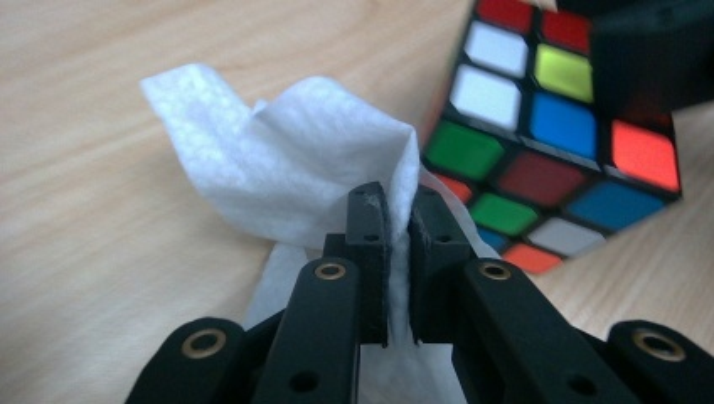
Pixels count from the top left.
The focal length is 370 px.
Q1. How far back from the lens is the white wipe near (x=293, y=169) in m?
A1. 0.087 metres

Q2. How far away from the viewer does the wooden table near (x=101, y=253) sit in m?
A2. 0.112 metres

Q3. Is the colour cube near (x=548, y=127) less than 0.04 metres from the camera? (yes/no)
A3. no

